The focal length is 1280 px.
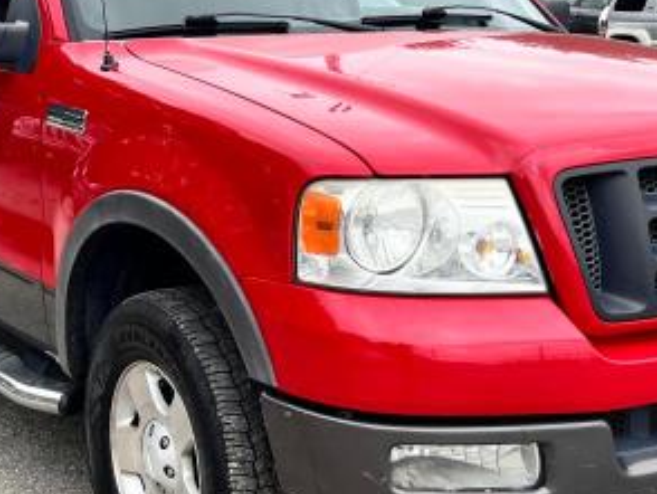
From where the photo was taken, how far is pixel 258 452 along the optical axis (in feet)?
9.20

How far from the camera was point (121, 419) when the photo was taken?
326cm

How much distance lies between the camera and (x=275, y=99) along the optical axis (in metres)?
2.88

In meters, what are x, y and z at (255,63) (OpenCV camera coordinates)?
(-0.18, -0.45, 3.17)

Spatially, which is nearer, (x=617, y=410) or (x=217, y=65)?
(x=617, y=410)

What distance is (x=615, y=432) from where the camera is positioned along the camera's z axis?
8.72 feet

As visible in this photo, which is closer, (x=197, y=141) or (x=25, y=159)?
(x=197, y=141)

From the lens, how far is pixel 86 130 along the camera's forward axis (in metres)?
3.32

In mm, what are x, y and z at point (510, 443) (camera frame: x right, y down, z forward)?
(360, 390, 2529)

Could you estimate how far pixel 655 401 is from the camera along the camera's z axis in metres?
2.63

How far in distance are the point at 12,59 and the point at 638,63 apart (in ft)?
5.58

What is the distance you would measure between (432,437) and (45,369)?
1804mm

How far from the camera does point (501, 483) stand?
258 cm

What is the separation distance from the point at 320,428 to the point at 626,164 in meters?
0.83

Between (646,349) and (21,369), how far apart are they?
6.75 ft

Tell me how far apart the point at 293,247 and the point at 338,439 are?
1.32 feet

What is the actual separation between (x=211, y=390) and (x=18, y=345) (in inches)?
63.2

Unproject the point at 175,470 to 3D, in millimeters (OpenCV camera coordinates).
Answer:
(-374, 546, 3078)

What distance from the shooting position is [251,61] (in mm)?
3193

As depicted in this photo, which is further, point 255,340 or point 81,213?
point 81,213

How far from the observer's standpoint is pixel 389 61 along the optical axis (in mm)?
3236
